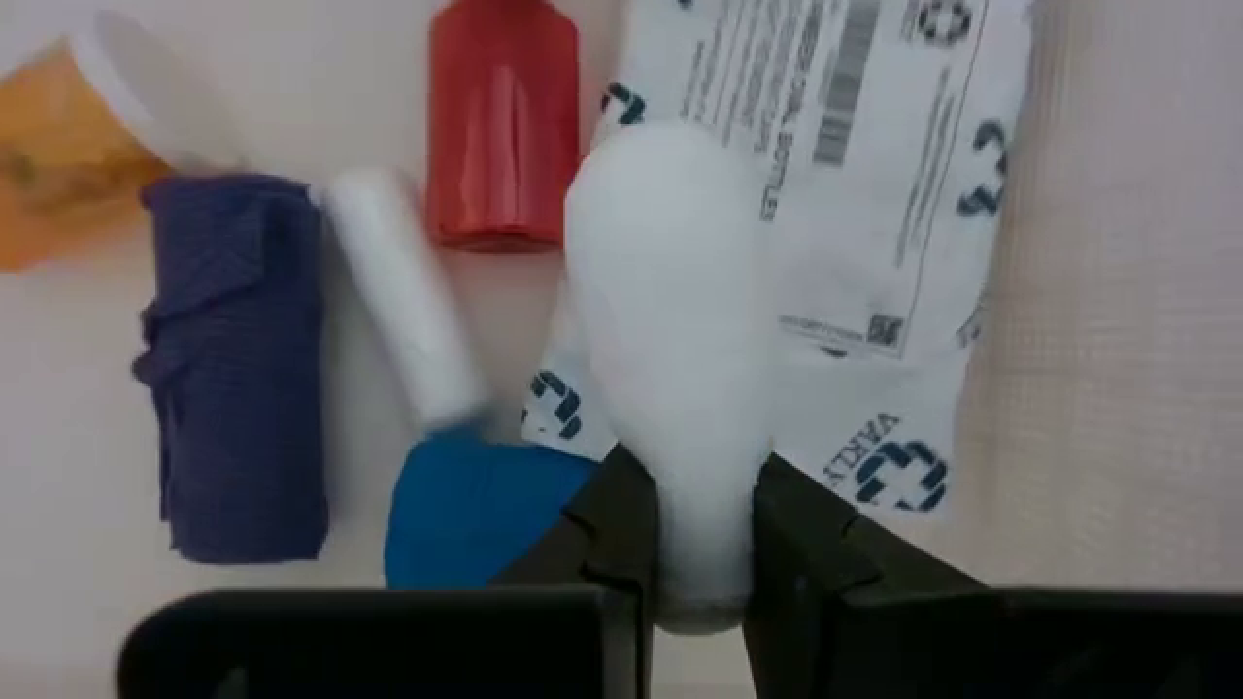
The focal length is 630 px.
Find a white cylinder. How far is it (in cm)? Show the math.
Pixel: (391, 255)
Opposite edges: (354, 171), (459, 420)
Apparent size = sqrt((459 - 354)**2 + (420 - 171)**2) = 270 px
Actual size ~ 8.2 cm
Depth = focal length * actual size / apparent size = 630 * 8.2 / 270 = 19.1 cm
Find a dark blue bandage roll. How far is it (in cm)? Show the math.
Pixel: (226, 369)
Opposite edges: (225, 177), (233, 562)
Apparent size = sqrt((233 - 225)**2 + (562 - 177)**2) = 385 px
Actual size ~ 10.1 cm
Depth = focal length * actual size / apparent size = 630 * 10.1 / 385 = 16.5 cm
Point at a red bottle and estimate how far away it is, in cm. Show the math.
Pixel: (502, 119)
Opposite edges: (430, 126), (577, 126)
Apparent size = 577 - 430 = 147 px
Actual size ~ 4.0 cm
Depth = focal length * actual size / apparent size = 630 * 4.0 / 147 = 17.1 cm
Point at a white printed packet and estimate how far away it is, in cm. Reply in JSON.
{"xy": [865, 90], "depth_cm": 16.1}
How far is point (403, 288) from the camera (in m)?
0.19
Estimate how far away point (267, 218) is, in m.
0.16
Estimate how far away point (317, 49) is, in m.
0.20
